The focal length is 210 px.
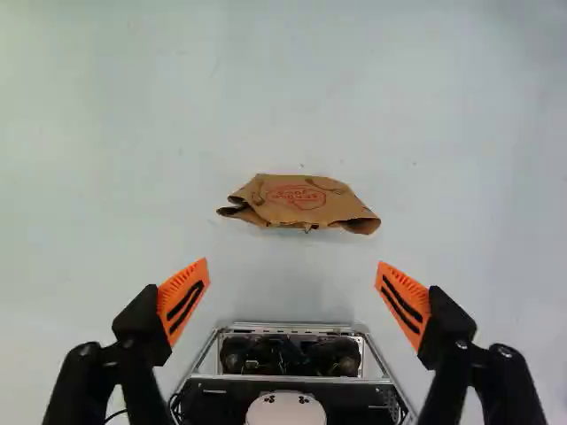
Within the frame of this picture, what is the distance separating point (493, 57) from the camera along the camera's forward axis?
0.722 meters

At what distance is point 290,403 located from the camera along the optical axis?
44.9cm

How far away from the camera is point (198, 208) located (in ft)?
2.500

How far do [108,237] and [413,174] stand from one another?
1149 millimetres

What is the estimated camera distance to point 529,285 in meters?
0.804

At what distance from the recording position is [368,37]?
72.4cm

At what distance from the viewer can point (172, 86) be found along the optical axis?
72.5cm

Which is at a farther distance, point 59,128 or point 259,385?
point 59,128

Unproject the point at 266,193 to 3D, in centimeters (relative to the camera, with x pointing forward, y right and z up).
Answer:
(63.7, -7.4, 8.2)

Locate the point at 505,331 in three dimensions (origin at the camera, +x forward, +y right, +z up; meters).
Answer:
(0.813, 0.854, -0.442)

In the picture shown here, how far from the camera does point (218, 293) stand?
32.04 inches

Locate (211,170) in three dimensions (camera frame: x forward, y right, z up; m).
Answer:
(0.753, -0.283, 0.179)

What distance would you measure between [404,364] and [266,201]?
2.792 feet

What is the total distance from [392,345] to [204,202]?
0.912 meters

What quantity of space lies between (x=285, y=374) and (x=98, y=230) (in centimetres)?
82.9

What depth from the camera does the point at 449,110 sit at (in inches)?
30.14

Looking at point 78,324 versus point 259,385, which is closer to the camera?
point 259,385

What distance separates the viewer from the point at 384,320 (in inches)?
32.57

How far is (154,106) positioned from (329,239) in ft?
2.560

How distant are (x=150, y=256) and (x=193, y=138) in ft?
1.492
